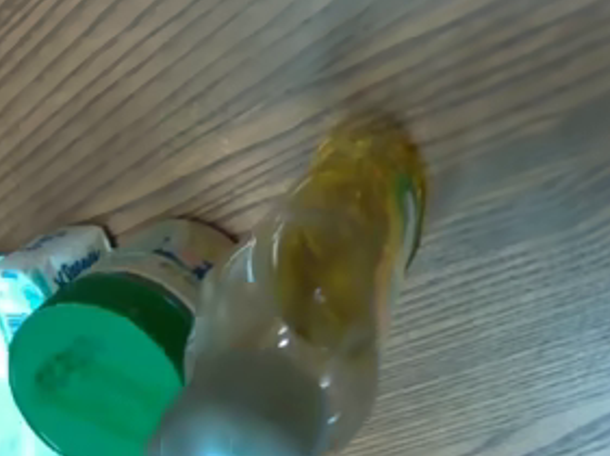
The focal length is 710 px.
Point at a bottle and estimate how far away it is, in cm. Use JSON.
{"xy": [278, 396], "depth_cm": 12.9}
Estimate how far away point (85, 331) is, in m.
0.23
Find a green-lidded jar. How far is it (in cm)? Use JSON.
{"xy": [98, 342], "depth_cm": 22.5}
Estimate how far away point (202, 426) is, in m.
0.12
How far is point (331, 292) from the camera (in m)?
0.16
